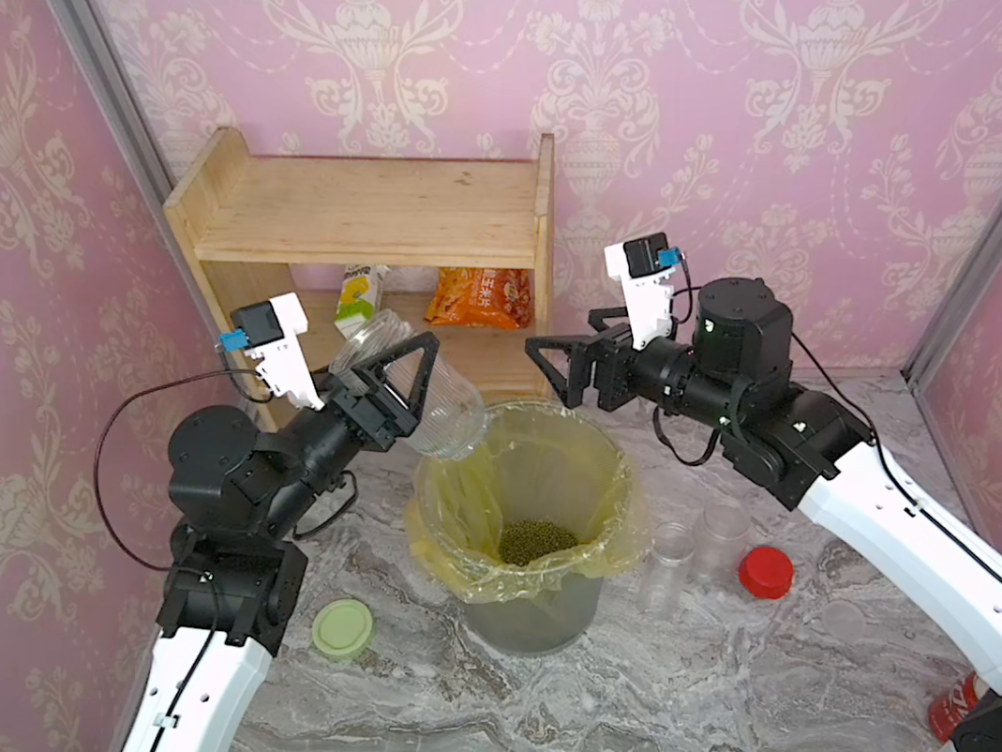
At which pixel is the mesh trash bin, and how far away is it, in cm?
(550, 618), 82.1 cm
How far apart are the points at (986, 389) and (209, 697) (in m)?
1.131
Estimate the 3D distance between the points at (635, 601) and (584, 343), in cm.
48.8
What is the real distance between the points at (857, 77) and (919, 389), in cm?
61.5
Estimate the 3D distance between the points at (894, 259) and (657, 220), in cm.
38.2
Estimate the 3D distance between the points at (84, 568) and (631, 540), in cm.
65.4
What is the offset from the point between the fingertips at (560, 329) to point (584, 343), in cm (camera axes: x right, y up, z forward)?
1.8, -2.8, -10.1
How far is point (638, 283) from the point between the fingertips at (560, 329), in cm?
11.3
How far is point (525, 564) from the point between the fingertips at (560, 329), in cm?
23.3
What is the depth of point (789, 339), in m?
0.521
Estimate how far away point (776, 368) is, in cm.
52.8
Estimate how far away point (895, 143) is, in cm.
93.7
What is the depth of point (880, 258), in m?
1.080
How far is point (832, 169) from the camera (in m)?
0.966
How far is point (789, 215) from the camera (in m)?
1.022
